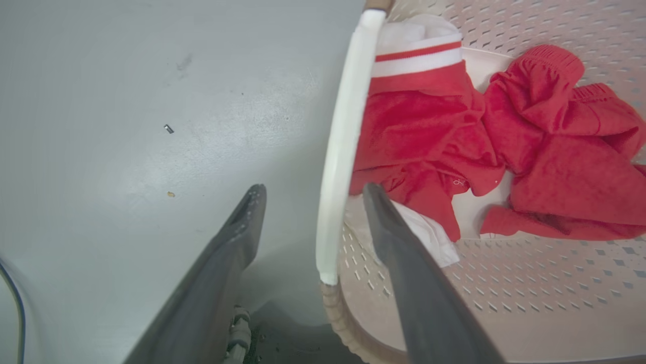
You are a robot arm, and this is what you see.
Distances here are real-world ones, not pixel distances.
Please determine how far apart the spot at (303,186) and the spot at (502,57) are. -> around 23.9 centimeters
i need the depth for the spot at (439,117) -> around 19.2 centimeters
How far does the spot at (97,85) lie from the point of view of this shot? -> around 28.4 centimeters
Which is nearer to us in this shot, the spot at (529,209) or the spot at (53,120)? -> the spot at (529,209)
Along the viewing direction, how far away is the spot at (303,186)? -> around 29.7 centimeters
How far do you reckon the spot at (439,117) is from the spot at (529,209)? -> around 16.1 centimeters
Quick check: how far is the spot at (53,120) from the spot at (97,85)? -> around 8.3 centimeters
